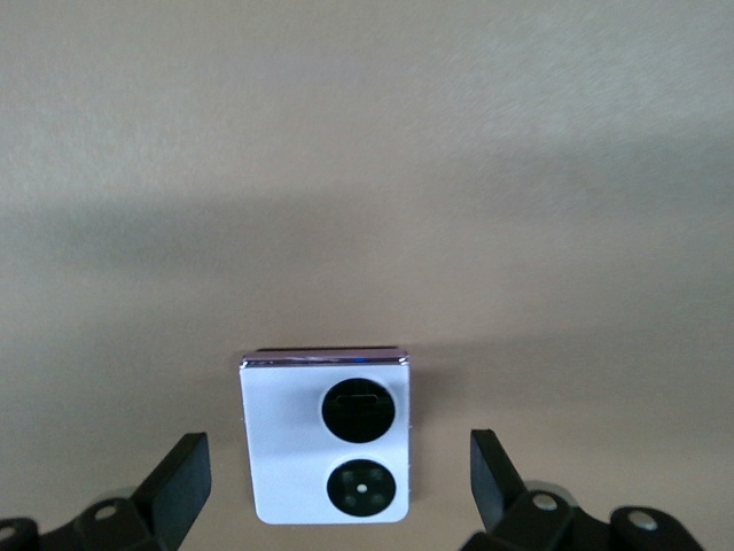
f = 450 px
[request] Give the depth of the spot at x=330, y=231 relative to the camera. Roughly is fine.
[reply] 7 inches
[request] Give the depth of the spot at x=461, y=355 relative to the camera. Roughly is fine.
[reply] 8 inches
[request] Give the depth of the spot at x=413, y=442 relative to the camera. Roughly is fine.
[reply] 8 inches
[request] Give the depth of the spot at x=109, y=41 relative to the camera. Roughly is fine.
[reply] 7 inches
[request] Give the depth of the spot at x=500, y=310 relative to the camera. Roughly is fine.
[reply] 8 inches
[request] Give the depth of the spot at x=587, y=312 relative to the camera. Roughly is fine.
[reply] 8 inches
